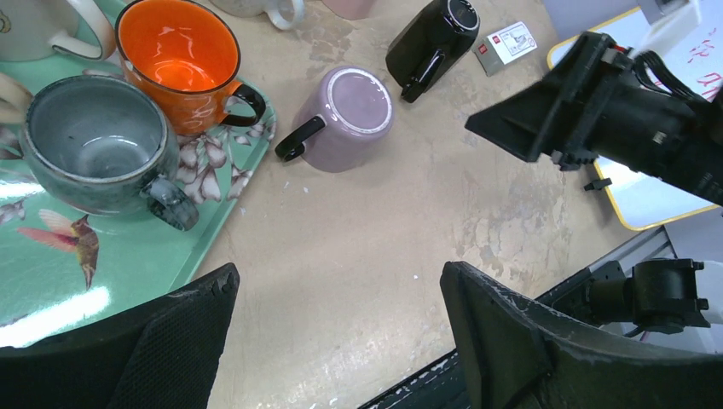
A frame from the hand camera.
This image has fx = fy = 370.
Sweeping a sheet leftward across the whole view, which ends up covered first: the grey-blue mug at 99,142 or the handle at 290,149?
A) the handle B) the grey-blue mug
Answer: A
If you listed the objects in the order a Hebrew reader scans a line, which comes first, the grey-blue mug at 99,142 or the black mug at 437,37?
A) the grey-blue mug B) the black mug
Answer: B
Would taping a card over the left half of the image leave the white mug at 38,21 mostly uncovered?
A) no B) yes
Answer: A
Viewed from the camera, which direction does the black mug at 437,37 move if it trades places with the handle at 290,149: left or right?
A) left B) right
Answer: A
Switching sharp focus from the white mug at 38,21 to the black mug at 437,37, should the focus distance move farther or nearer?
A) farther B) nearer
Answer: A
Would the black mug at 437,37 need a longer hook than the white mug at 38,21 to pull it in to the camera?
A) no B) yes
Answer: B
